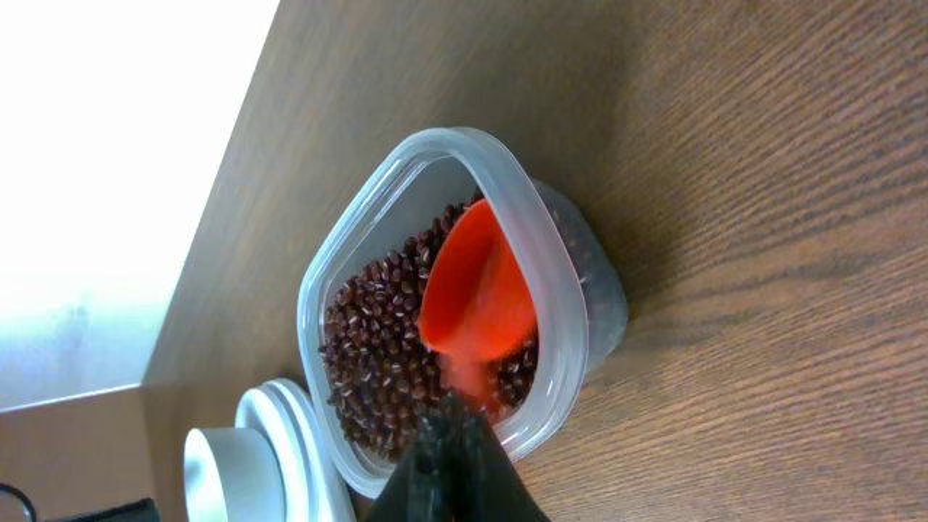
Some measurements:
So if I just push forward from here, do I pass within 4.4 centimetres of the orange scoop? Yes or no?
Yes.
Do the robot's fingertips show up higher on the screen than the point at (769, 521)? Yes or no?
Yes.
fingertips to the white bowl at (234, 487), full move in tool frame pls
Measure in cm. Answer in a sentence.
The three-part move needed to put the fingertips on the white bowl at (234, 487) is 16.3 centimetres left, 21.7 centimetres down and 16.4 centimetres forward.
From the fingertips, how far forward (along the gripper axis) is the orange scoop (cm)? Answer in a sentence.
Measured along the approach axis, the fingertips are short of the orange scoop by 8.4 centimetres.
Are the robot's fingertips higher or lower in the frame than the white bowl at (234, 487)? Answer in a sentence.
In the frame, the robot's fingertips appear higher than the white bowl at (234, 487).
